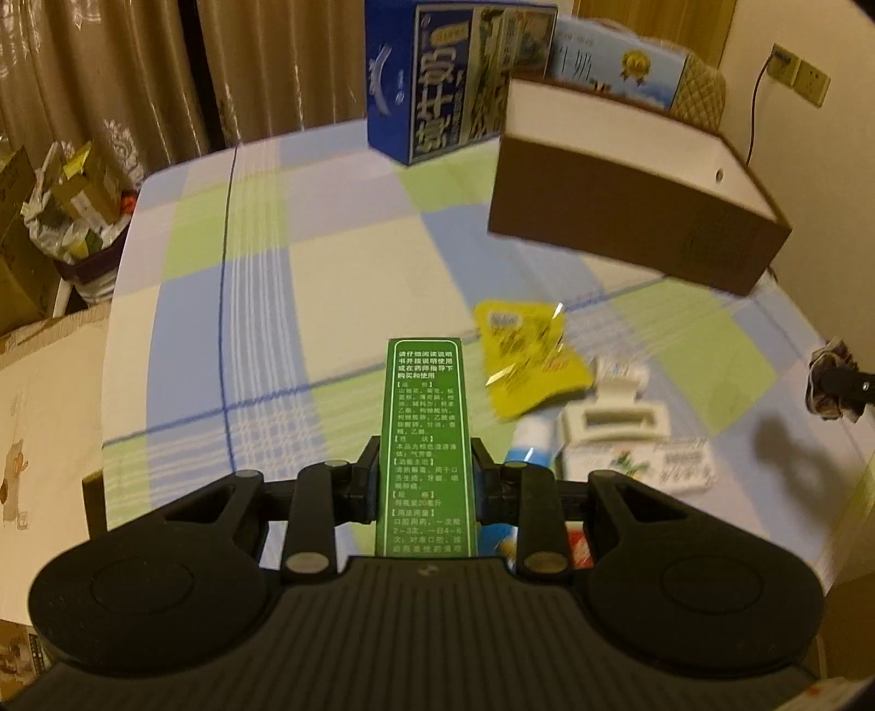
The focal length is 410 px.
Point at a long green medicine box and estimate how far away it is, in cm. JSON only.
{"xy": [429, 416], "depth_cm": 13.4}
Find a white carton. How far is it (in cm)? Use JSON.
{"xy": [657, 466], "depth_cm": 23.3}
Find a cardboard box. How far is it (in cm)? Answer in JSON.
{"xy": [635, 225], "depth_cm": 36.4}
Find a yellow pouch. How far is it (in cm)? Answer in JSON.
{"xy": [525, 356], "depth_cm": 31.0}
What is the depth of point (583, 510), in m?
0.092
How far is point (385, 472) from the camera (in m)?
0.119
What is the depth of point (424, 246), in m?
0.405
